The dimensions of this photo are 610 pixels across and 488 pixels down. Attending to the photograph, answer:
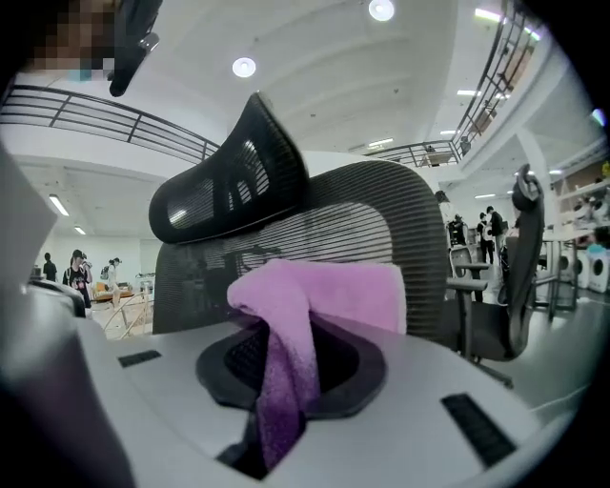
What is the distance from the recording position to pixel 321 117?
4.439 m

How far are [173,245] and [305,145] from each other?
7365mm

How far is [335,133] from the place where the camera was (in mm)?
5199

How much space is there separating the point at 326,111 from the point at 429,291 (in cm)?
641.8

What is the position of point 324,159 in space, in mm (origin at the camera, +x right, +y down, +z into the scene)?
(531, -1726, 2713)

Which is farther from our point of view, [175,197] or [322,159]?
[322,159]

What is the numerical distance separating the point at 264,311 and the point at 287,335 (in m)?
0.020

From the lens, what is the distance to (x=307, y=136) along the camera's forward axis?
17.823 feet

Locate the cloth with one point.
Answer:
(319, 300)

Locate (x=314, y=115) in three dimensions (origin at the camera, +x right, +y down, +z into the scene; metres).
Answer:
(0.574, -4.797, 4.371)

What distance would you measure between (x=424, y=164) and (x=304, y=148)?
5.095m

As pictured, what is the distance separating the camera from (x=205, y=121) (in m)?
2.468

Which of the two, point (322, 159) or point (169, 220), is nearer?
point (169, 220)

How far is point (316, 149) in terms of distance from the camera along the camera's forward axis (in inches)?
244.77

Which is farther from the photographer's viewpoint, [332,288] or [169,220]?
[169,220]

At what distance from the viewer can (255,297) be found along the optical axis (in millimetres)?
88

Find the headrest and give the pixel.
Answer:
[229,186]

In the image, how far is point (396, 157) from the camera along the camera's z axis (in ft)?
11.252

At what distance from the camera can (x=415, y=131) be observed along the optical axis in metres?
4.026
